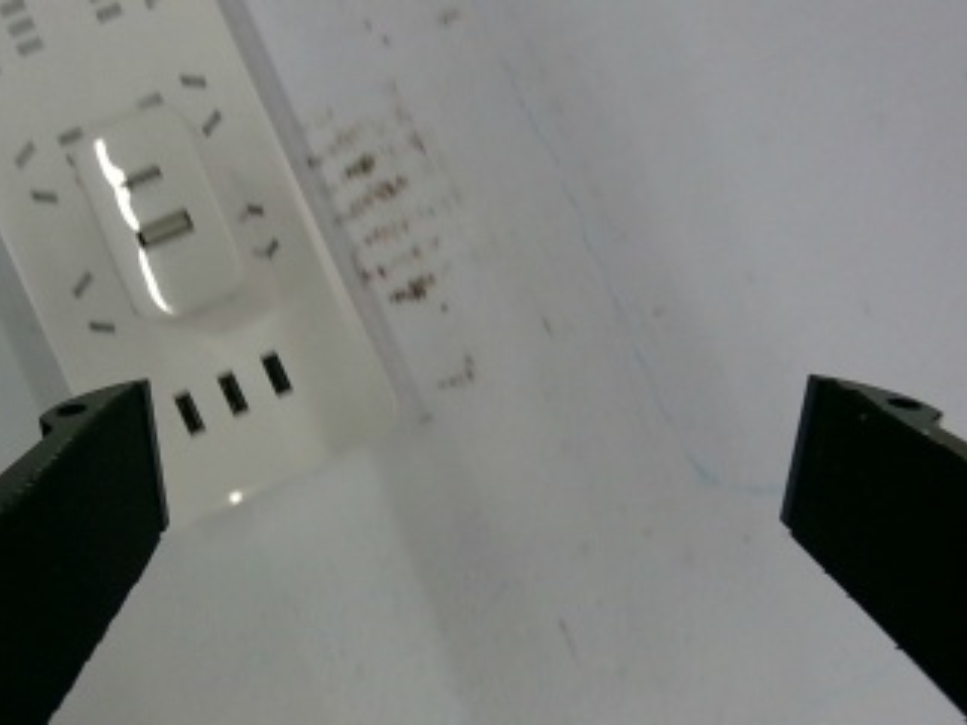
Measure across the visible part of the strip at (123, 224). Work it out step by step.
Real span ≈ 8.7 cm
Opposite edges: (18, 278), (283, 145)
Span in pixels = sqrt((283 - 18)^2 + (278 - 145)^2) = 297 px
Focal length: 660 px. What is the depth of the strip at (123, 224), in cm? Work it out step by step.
Depth = focal length * real span / span in pixels = 660 * 8.7 / 297 = 19.3 cm
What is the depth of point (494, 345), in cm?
22.3
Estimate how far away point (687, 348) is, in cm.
22.5
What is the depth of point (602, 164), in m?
0.226
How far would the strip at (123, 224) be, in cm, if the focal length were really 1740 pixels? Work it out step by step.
Depth = focal length * real span / span in pixels = 1740 * 8.7 / 297 = 51.0 cm
